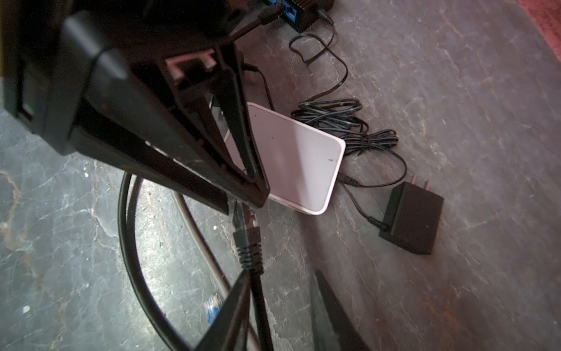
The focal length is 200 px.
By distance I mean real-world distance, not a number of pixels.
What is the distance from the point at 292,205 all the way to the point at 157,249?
4.78 inches

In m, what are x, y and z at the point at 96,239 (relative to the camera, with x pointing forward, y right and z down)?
(0.167, -0.153, 0.055)

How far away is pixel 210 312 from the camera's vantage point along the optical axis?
15.9 cm

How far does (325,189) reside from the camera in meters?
0.17

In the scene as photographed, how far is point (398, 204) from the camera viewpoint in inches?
6.81

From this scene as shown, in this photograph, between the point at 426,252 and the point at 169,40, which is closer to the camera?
the point at 169,40

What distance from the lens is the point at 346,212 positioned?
19.1 cm

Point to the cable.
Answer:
(259,299)

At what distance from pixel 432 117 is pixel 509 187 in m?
0.10

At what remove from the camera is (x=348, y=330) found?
62 mm

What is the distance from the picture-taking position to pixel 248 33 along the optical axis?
9.37 inches

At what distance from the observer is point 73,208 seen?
0.17m

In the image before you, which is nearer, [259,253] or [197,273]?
[259,253]

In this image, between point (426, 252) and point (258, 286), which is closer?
point (258, 286)

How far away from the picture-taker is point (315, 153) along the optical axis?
0.18m

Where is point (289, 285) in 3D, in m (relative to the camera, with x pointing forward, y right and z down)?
(0.169, 0.010, 0.093)

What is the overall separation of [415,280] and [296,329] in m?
0.12

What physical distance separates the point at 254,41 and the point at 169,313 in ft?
0.88
